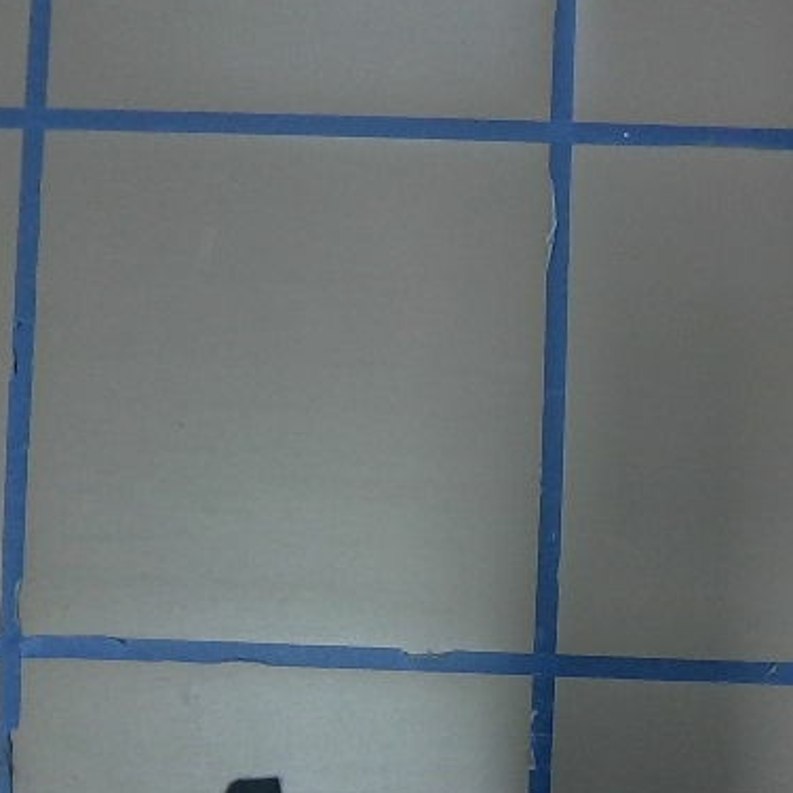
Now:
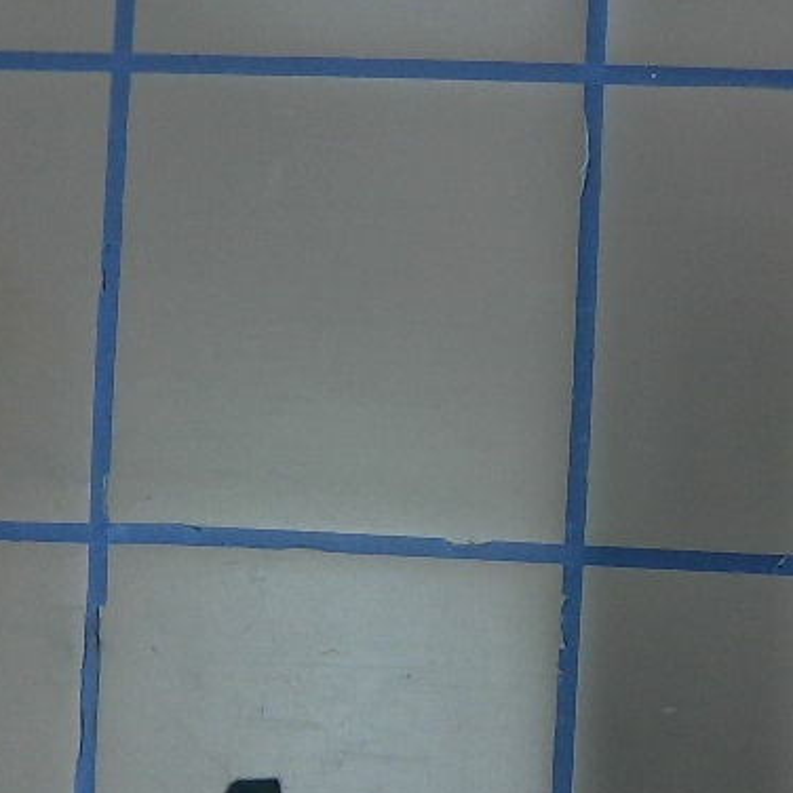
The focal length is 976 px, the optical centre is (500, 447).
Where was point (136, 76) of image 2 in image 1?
[50, 134]
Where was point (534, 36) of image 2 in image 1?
[494, 92]
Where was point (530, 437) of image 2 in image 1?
[494, 534]
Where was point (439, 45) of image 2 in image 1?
[389, 101]
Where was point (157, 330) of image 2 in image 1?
[75, 418]
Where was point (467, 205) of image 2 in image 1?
[421, 278]
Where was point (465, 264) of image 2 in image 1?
[420, 343]
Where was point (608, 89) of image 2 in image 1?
[576, 149]
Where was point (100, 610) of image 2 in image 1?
[12, 734]
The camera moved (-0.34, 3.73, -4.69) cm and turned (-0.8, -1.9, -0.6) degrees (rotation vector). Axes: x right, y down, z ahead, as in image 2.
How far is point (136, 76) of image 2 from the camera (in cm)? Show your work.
Same point in image 1: (50, 134)
Lens distortion: small
Without the rotation = (50, 134) rotated by (0.8, 1.9, 0.6) degrees = (90, 119)
Shift in x = 90 − 136 = -46 px
Pixels from centre = 90 − 500 = -410 px
Depth = (focal length × move right − pixels from centre × move ahead) ÷ shift = (976 × (-0.34) − (-410) × (-4.69)) ÷ (-46) = (-331.84 − 1922.9) ÷ (-46) = -2254.74 ÷ (-46) = 49.0 cm
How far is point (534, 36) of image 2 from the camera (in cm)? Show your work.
Same point in image 1: (494, 92)
Lens distortion: small
Without the rotation = (494, 92) rotated by (0.8, 1.9, 0.6) degrees = (530, 76)
Shift in y = 76 − 36 = 40 px
Pixels from centre = 76 − 447 = -371 px
Depth = (focal length × move down − pixels from centre × move ahead) ÷ shift = (976 × 3.73 − (-371) × (-4.69)) ÷ 40 = (3640.48 − 1739.99) ÷ 40 = 1900.49 ÷ 40 = 47.5 cm
